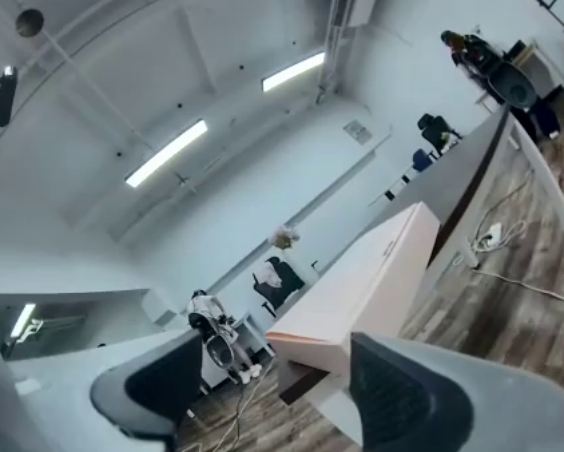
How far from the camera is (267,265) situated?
120.37 inches

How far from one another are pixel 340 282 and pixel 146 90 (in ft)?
9.85

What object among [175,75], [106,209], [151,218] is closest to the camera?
[175,75]

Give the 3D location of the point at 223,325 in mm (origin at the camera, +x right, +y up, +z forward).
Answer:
(-806, -1399, 2576)

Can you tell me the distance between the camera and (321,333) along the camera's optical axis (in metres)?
0.21

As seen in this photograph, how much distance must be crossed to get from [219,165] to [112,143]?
1.96m

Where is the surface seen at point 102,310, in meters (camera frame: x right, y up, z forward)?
(-3.814, -1.805, 3.178)

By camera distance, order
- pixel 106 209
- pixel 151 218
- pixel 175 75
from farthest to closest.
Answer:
pixel 151 218, pixel 106 209, pixel 175 75

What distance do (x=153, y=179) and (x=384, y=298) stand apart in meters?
3.71

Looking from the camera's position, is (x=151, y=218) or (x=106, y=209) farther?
(x=151, y=218)

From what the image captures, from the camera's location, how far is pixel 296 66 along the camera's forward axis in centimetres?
252.3

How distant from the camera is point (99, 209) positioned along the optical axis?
2344 millimetres

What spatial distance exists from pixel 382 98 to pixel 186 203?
4571mm

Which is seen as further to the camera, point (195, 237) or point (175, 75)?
point (195, 237)

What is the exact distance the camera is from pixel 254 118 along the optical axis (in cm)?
357.8

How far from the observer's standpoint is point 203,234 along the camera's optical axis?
3.56 metres

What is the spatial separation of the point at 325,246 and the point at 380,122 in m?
3.16

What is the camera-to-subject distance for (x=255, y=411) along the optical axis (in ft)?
5.25

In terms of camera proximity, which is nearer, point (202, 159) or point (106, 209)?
point (106, 209)

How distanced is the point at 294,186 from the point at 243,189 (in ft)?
3.18

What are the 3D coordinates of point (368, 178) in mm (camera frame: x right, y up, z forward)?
(1755, 967, 3908)

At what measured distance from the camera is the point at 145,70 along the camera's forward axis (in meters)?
1.74

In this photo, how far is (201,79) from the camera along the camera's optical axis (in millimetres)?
2368
